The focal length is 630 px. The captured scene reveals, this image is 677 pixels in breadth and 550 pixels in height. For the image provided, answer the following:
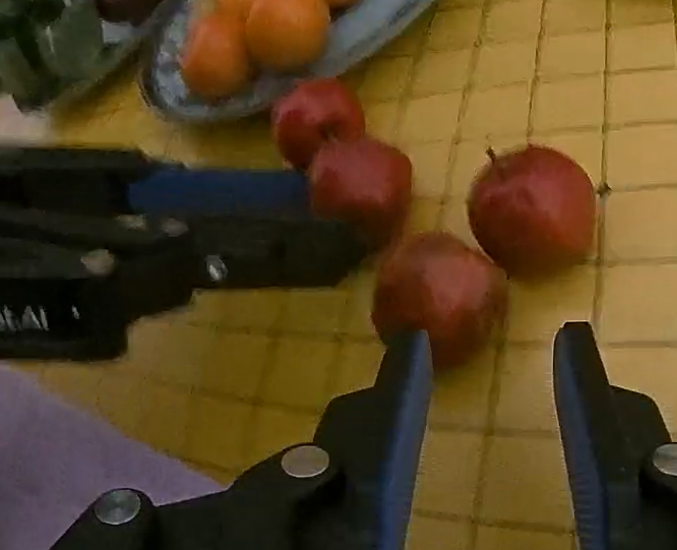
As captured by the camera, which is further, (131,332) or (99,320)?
(131,332)

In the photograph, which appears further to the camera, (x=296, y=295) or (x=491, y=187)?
(x=296, y=295)

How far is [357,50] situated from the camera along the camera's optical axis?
0.23m

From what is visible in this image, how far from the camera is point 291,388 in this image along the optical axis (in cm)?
17.9

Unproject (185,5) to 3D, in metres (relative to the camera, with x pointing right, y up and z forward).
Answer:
(-0.089, 0.139, 0.309)

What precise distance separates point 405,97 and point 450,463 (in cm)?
12.6

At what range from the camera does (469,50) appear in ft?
0.68

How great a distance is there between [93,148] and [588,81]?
0.16 m

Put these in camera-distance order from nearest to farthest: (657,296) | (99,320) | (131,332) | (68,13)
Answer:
(99,320)
(657,296)
(131,332)
(68,13)

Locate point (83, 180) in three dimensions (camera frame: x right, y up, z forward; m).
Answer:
(-0.080, 0.026, 0.181)

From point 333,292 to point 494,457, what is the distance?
70mm

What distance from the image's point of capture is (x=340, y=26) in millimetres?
243

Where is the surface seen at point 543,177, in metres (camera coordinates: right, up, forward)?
(0.046, 0.022, 0.134)

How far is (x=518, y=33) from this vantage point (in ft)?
0.65

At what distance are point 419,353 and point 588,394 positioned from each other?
0.03 m

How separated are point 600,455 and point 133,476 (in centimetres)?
15.4

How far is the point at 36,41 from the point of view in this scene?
31.6 cm

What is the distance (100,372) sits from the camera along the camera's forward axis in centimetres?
22.7

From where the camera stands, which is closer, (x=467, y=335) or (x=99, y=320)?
(x=99, y=320)

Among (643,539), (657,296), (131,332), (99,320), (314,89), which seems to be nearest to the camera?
(643,539)

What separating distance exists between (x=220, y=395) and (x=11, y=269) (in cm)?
9.7

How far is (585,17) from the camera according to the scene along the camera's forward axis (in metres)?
0.19

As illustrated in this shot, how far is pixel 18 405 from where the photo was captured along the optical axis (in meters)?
0.24
